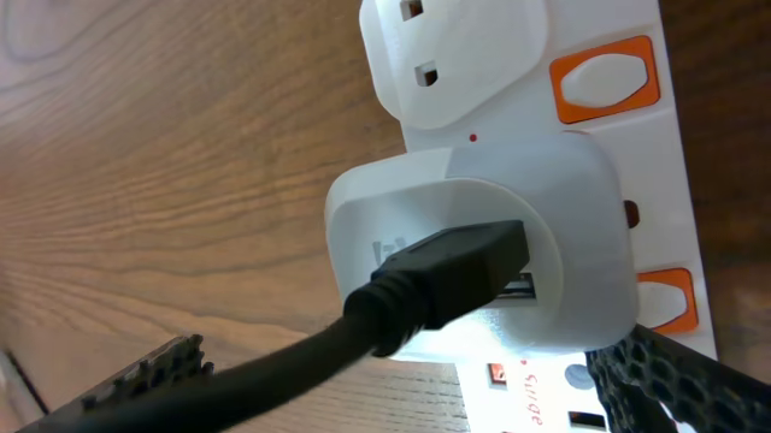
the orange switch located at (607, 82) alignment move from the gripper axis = right: 51 mm, up: 62 mm
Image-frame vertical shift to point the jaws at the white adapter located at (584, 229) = up
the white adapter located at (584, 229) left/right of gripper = right
